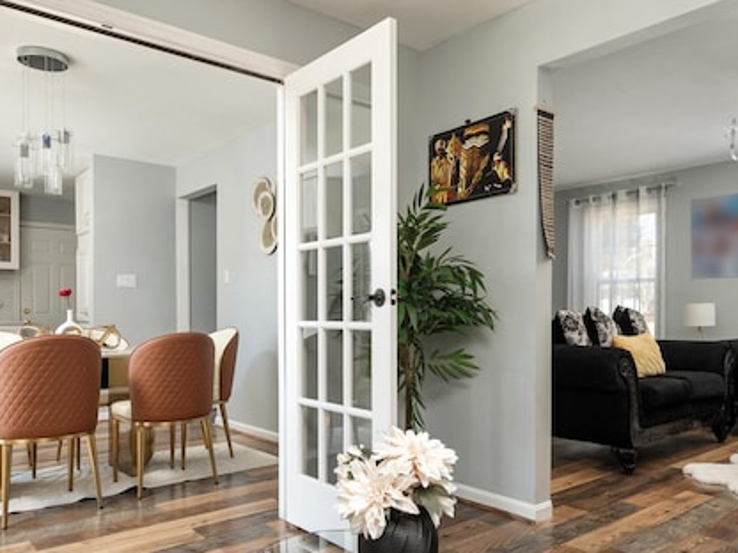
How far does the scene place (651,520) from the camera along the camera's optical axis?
286 centimetres

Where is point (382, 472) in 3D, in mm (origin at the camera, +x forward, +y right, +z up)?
(1284, 29, -413)

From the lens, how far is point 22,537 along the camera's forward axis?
2.82 m

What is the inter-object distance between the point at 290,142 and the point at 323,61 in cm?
42

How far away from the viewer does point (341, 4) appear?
10.6 ft

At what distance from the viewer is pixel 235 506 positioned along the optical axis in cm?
323

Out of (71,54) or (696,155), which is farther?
(696,155)

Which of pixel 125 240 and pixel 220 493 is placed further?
pixel 125 240

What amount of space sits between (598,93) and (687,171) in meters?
2.78

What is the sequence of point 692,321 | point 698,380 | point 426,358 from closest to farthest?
point 426,358 → point 698,380 → point 692,321

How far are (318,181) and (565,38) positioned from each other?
4.32ft

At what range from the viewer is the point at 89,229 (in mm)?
6208

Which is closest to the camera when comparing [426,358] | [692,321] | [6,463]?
[6,463]

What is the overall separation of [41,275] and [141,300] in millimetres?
1989

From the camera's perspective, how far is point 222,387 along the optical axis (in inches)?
165

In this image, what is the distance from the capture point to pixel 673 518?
2876mm

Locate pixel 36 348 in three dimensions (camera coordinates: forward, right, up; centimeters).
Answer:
(299, -154, -34)

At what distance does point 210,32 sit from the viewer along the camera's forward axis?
9.43 feet

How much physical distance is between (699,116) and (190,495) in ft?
15.5

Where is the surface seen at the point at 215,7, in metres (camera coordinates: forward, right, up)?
(2.90, -0.67, 1.18)

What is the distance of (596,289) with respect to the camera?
7.40 metres

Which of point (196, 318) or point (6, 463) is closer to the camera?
point (6, 463)

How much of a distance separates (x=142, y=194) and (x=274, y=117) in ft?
6.66
